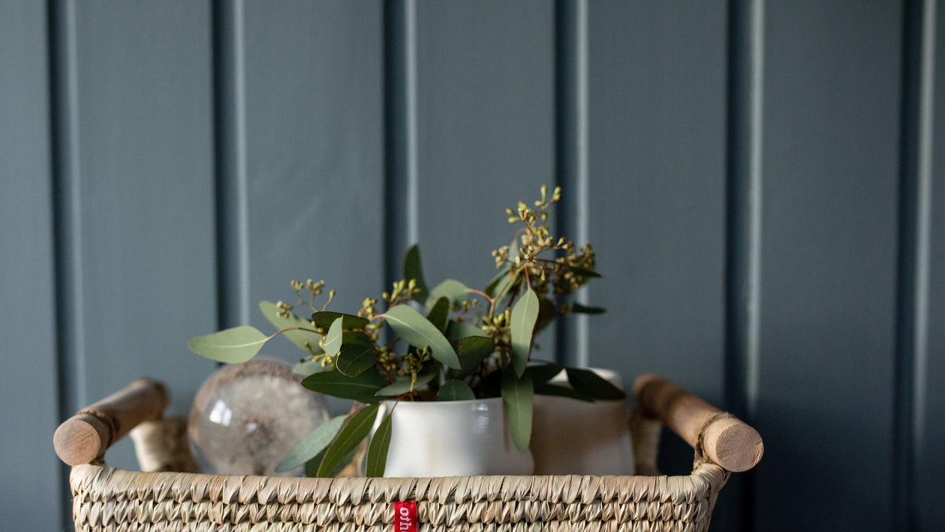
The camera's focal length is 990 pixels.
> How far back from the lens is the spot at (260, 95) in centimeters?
68
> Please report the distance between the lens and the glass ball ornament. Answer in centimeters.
57
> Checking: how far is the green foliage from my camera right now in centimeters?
49
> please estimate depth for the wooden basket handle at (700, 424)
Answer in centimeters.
52
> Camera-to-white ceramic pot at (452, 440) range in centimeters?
49
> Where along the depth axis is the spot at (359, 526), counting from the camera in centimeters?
47
